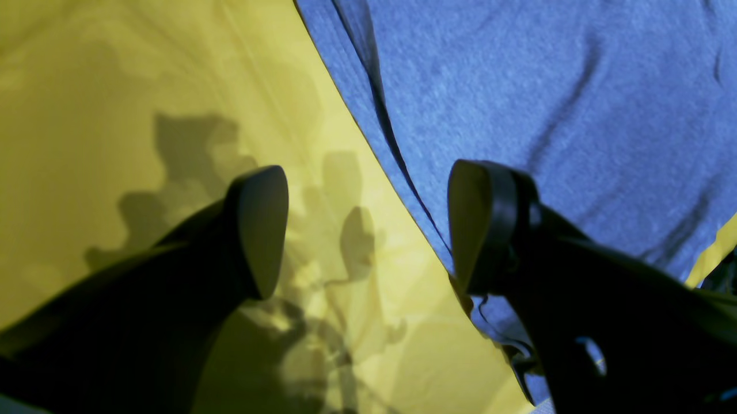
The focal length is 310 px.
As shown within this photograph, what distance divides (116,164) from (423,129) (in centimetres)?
17.4

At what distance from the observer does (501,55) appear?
0.734 feet

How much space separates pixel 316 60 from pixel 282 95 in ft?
0.10

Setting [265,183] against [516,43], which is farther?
[516,43]

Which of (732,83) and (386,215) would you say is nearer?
(386,215)

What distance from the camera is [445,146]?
0.21m

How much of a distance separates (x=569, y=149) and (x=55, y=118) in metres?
0.32

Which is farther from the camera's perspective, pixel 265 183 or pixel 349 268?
pixel 349 268

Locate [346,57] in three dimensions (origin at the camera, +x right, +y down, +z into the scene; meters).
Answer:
(-0.017, -0.092, 0.188)

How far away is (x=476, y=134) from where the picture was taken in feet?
0.73

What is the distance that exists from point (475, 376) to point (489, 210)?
19.7cm

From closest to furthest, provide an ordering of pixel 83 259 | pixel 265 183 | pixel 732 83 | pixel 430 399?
pixel 265 183 < pixel 83 259 < pixel 430 399 < pixel 732 83

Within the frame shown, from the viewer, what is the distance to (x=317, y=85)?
0.18 m

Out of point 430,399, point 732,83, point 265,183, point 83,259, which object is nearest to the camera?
point 265,183

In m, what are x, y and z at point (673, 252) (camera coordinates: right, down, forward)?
(0.264, 0.037, 0.273)

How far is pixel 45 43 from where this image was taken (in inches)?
5.74

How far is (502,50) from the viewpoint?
0.22m

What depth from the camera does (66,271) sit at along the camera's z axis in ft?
0.50

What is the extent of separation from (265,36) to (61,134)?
112 mm

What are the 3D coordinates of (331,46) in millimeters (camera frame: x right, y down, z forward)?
(-26, -98, 186)

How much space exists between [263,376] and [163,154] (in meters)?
0.14

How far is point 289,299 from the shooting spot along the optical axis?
0.18 metres

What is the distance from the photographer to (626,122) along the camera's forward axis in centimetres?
26.3
